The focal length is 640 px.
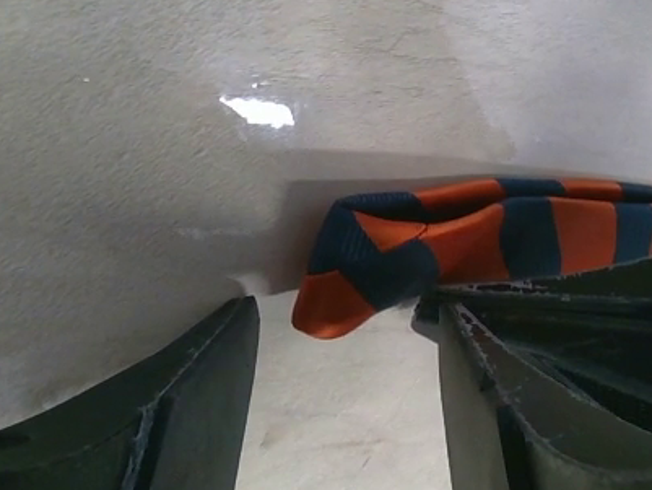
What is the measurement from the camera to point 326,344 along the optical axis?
0.177 m

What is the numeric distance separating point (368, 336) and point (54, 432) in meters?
0.116

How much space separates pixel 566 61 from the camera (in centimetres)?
16.8

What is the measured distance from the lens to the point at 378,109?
0.472 feet

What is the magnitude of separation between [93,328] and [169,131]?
0.045 metres

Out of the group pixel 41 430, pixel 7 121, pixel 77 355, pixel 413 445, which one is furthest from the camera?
pixel 413 445

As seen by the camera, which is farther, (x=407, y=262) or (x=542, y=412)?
(x=407, y=262)

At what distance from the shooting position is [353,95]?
0.138 metres

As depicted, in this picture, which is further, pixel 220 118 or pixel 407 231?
pixel 407 231

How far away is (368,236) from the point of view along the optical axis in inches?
5.75

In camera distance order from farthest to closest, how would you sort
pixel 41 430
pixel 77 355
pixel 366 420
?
pixel 366 420, pixel 77 355, pixel 41 430

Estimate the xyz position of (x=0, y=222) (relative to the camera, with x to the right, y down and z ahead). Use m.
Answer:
(-0.056, -0.004, 0.114)

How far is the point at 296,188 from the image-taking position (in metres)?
0.143

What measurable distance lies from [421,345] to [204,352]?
107 millimetres

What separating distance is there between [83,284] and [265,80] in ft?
0.176

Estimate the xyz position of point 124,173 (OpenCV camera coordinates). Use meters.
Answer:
(-0.037, -0.014, 0.121)

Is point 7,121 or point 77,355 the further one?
point 77,355

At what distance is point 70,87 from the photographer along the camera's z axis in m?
0.108

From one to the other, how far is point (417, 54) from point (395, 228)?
1.60 inches

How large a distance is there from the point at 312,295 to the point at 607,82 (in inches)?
4.44

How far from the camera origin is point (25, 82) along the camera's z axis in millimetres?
104

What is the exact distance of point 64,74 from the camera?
0.350 feet

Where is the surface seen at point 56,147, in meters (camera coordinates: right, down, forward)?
(-0.046, -0.017, 0.112)
